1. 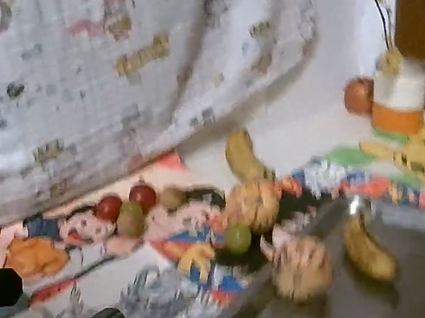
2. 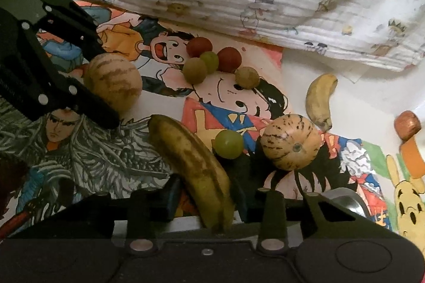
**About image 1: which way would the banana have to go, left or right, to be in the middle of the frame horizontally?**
left

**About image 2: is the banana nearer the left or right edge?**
right

